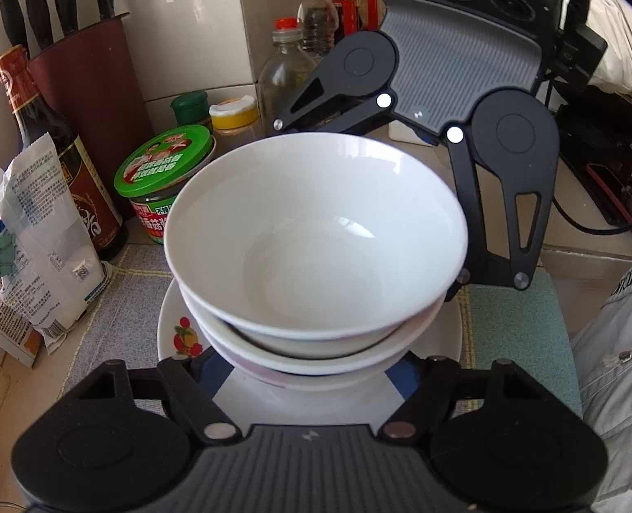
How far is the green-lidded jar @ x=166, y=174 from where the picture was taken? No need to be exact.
22 centimeters
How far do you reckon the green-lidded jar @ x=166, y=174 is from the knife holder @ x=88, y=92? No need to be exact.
14 centimeters
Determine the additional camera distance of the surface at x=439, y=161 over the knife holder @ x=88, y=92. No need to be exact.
15 centimeters
